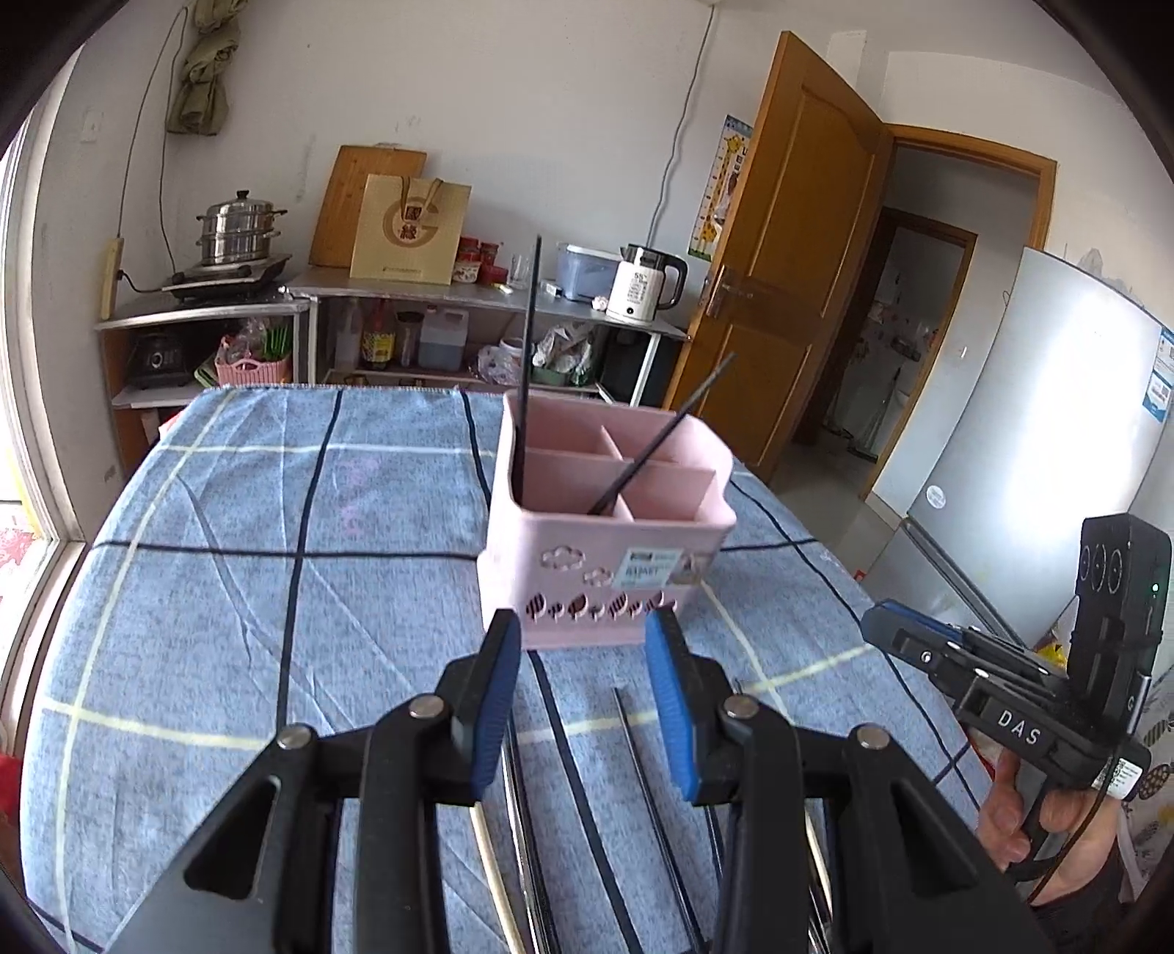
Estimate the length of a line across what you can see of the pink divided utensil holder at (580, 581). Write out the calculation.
Real size ≈ 17.0 cm
Edge pixels: (591, 645), (625, 406)
Size in the image = sqrt((625 - 591)^2 + (645 - 406)^2) = 241 px
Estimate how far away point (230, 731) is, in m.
0.171
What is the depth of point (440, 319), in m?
1.359
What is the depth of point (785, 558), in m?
0.456
